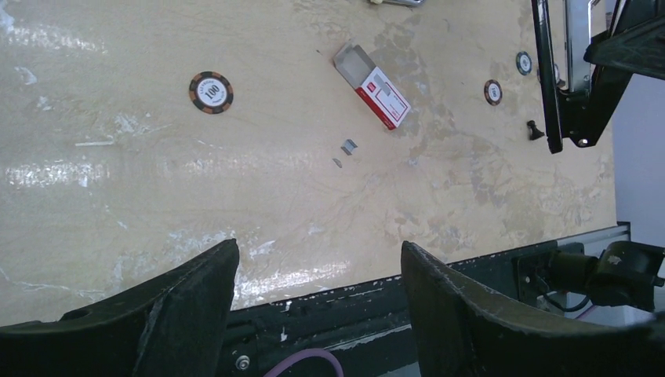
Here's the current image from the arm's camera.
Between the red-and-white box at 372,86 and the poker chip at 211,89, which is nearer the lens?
The poker chip
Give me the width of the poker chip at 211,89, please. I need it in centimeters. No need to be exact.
~4 cm
